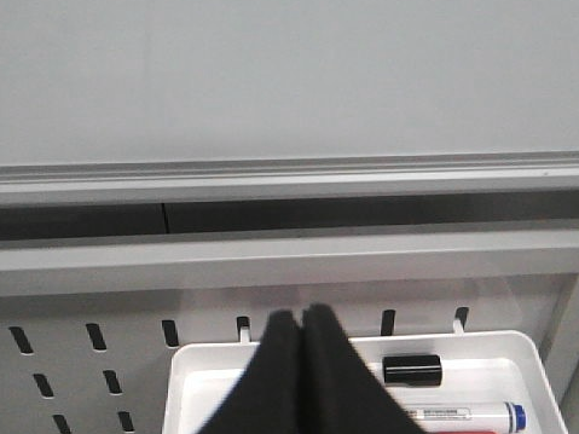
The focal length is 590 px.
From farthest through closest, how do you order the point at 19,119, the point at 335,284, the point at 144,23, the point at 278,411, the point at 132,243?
the point at 335,284 → the point at 132,243 → the point at 19,119 → the point at 144,23 → the point at 278,411

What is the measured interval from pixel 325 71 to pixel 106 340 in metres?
0.199

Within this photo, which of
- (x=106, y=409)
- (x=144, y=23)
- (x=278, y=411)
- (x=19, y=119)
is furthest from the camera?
(x=106, y=409)

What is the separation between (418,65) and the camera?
22.2 centimetres

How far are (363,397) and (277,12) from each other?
159 millimetres

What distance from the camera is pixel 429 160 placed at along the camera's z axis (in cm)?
25.0

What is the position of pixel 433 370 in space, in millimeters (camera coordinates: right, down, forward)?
(80, 85, 330)

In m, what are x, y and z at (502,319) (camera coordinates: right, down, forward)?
(0.119, 0.057, 0.332)

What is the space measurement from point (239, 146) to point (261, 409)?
173 mm

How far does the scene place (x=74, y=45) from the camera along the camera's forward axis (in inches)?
8.37

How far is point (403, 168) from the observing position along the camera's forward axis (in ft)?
0.827

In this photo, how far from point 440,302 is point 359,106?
13.8 centimetres

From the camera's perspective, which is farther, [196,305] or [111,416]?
[111,416]

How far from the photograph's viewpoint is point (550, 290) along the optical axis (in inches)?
12.41

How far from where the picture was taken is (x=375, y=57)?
0.219m

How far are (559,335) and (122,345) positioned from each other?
9.52 inches

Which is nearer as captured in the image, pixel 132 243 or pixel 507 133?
pixel 507 133

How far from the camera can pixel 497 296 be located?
319 millimetres

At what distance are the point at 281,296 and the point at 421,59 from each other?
0.148 m

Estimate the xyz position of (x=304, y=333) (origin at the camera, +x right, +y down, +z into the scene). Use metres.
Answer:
(0.003, 0.020, 0.102)

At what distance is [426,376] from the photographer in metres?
0.330

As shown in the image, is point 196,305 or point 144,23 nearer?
point 144,23

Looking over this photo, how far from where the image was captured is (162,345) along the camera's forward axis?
13.21 inches
